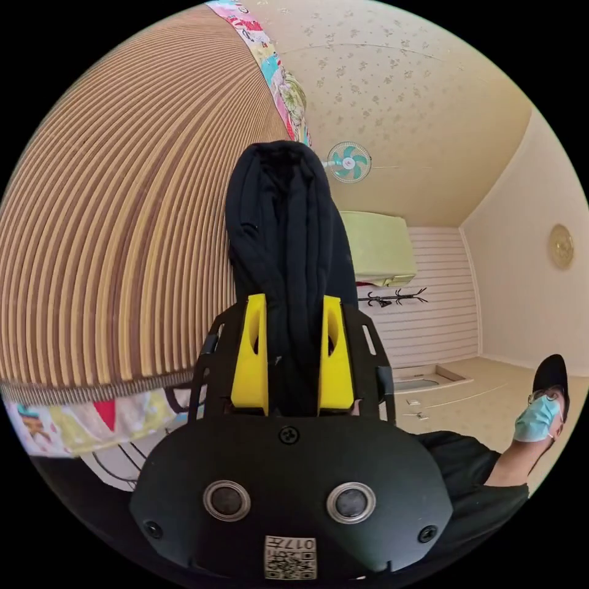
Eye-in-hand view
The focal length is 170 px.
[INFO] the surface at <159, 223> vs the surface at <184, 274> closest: surface at <159, 223>
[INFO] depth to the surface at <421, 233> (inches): 88.2
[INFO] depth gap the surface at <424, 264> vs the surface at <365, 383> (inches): 83.6
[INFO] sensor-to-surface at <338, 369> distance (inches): 2.9
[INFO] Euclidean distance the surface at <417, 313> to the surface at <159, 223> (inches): 110.0
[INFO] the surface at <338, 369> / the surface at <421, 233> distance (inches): 123.3
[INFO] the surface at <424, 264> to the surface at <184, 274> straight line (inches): 116.1
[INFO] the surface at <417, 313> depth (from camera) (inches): 85.5
